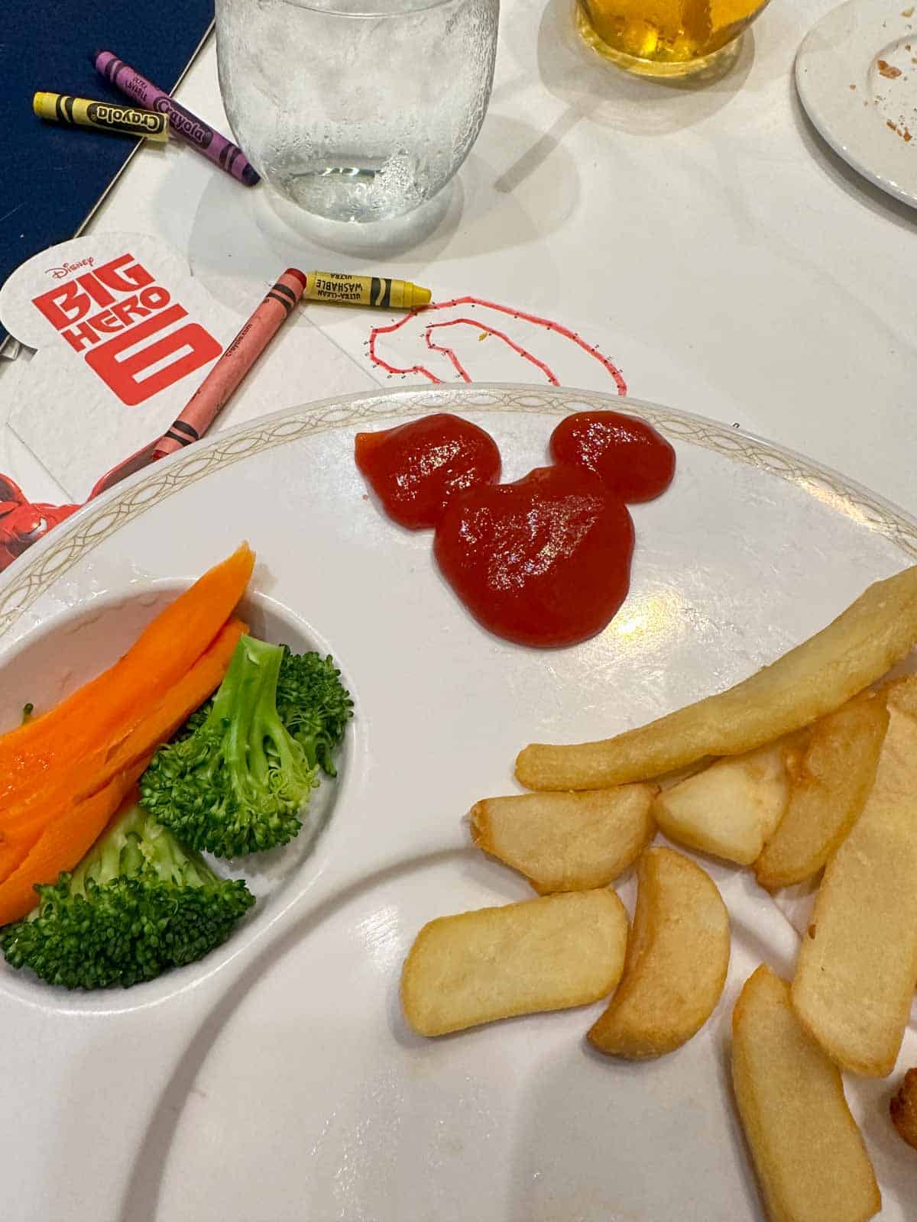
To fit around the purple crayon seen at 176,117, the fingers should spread 1 cm.
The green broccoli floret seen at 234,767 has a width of 4 cm.
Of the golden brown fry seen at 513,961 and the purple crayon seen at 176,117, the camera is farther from the purple crayon.
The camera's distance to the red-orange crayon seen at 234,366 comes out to 44 cm.
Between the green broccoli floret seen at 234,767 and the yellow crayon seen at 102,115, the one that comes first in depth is the green broccoli floret.
